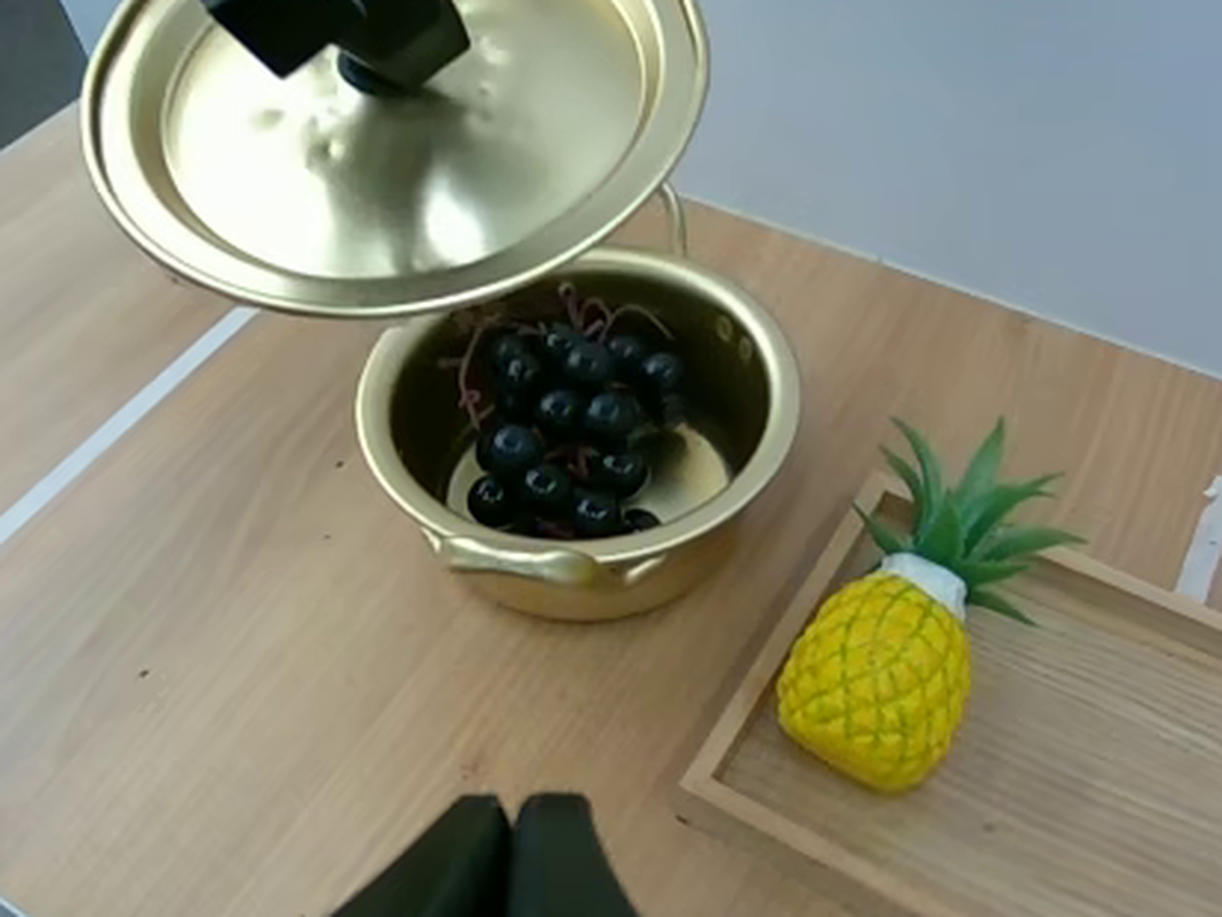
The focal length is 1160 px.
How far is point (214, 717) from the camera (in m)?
0.431
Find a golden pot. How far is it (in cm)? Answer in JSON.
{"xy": [397, 397], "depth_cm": 44.1}
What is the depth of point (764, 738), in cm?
41.1
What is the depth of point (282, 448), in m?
0.513
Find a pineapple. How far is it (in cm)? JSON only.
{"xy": [871, 687], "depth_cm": 36.0}
